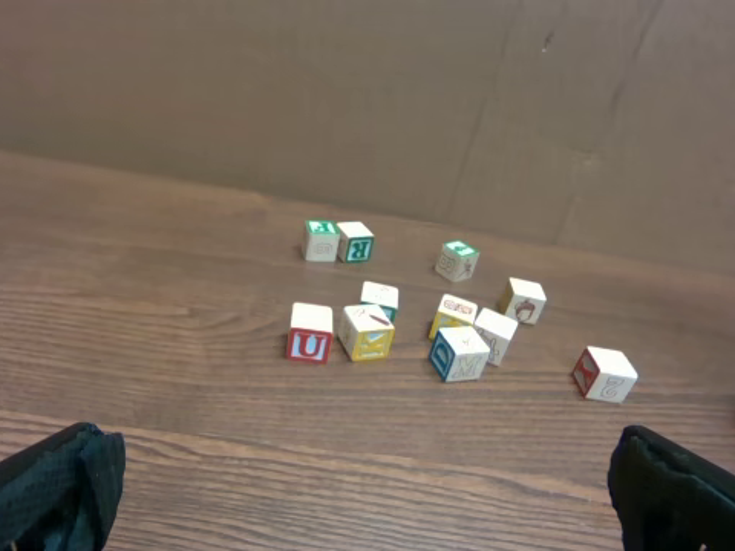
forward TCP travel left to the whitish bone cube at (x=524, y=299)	12.7 inches
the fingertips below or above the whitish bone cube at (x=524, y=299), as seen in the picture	below
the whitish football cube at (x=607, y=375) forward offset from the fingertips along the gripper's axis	9.1 inches
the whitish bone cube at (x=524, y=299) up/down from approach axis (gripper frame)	down: 5.6 inches
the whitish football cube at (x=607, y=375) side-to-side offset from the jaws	right: 7.7 inches
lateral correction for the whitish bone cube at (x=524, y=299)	right: 6.2 inches
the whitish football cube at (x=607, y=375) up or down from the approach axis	down
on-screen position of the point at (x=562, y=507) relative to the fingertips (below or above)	below
